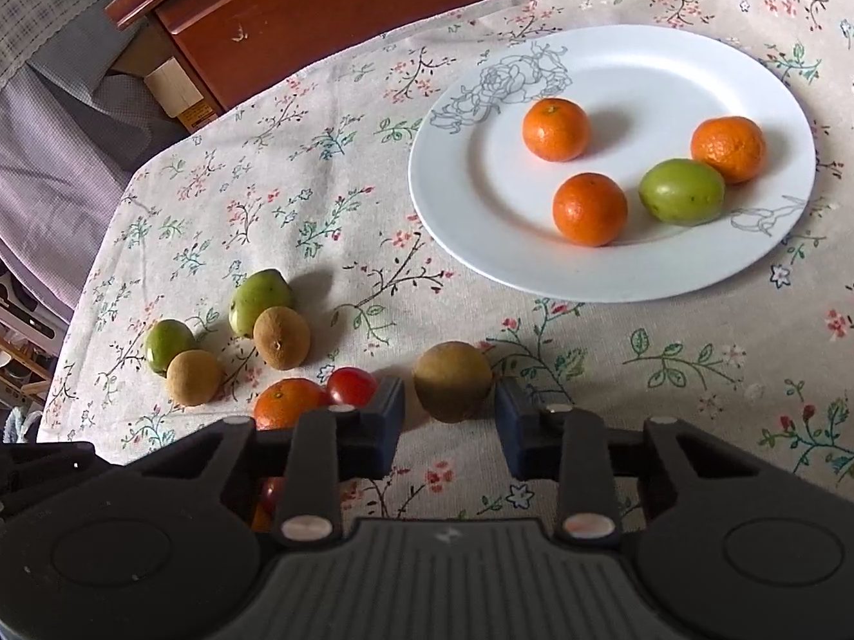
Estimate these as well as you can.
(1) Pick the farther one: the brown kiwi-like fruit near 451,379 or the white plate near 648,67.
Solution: white plate
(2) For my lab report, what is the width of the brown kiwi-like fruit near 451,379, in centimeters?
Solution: 2.5
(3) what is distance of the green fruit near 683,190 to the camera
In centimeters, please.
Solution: 16.6
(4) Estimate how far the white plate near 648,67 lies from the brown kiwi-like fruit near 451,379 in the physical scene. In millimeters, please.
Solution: 221
